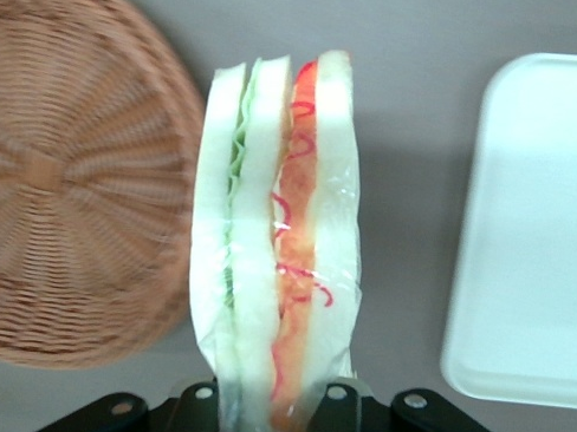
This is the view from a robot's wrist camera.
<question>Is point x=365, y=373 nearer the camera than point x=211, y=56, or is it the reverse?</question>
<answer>The closer one is point x=211, y=56.</answer>
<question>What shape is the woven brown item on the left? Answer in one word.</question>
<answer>Round</answer>
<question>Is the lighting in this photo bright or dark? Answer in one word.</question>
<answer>Bright</answer>
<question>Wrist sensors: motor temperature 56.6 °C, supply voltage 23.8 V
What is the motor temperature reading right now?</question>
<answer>The motor temperature is 56.6 °C.</answer>
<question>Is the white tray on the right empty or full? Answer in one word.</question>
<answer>Empty</answer>
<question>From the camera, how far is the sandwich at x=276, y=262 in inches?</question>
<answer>It's 4.9 in away.</answer>
